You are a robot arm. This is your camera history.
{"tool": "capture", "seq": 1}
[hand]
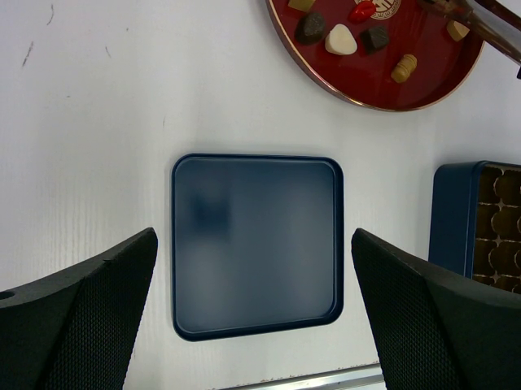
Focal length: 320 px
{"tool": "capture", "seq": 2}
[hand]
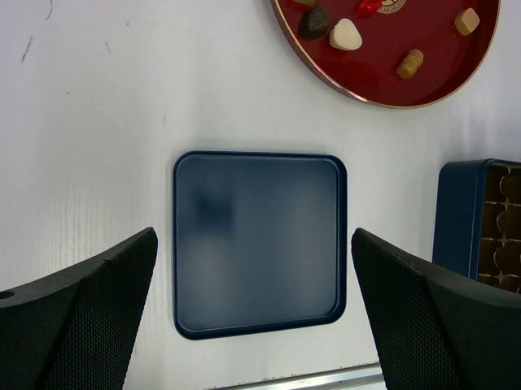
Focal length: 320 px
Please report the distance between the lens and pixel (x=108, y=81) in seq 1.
About 29.5 cm from the camera.
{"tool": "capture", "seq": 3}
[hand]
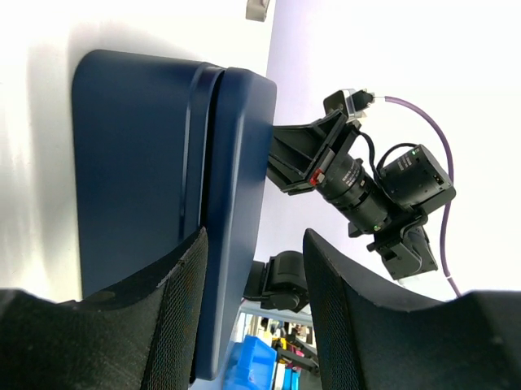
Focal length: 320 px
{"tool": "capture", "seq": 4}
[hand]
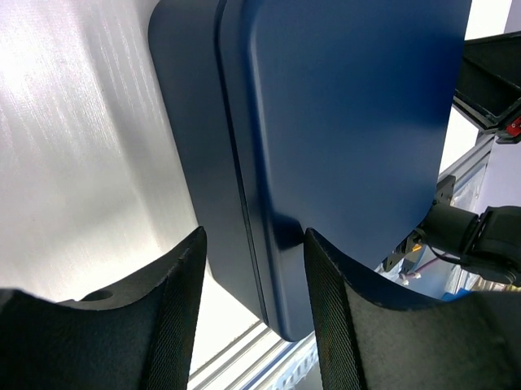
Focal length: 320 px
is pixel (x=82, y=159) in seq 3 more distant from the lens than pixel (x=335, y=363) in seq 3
yes
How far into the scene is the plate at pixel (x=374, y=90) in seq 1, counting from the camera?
Depth: 37.3 cm.
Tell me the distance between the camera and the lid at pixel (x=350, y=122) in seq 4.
The camera is 14.3 cm from the lid at pixel (x=350, y=122) in seq 4.
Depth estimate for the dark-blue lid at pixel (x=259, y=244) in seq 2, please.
Looks like 33.3 cm.
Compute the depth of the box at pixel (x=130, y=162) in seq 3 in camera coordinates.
The depth is 13.4 cm.
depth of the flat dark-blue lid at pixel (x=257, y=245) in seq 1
I'd estimate 33.6 cm.
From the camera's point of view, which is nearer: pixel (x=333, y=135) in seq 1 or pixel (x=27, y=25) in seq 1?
The nearer one is pixel (x=27, y=25) in seq 1.
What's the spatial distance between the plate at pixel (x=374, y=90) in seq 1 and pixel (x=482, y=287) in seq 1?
Around 33.6 cm.
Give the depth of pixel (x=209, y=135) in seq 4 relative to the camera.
Its depth is about 13.1 cm.
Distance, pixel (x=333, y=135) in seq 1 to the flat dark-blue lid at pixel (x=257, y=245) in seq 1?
I get 15.0 cm.
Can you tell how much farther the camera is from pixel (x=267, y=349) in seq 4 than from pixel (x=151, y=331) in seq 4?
Around 22.1 cm deeper.
